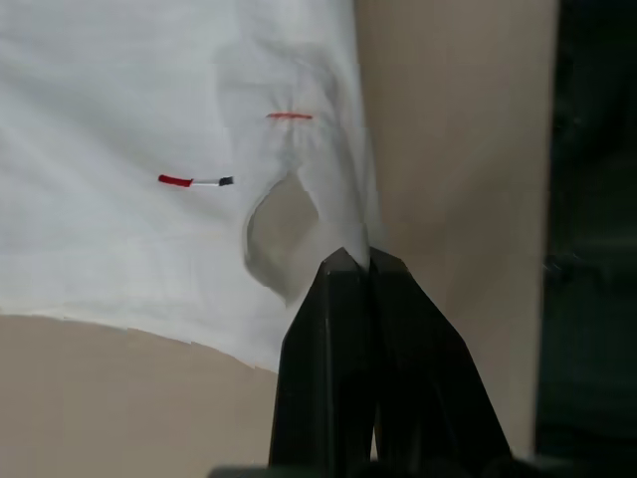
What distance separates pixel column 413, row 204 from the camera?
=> Approximately 139 mm.
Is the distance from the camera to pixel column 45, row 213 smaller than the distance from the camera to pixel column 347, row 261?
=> no
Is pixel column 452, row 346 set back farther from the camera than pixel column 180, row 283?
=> no
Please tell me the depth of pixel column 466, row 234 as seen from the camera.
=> The camera is 137 mm from pixel column 466, row 234.
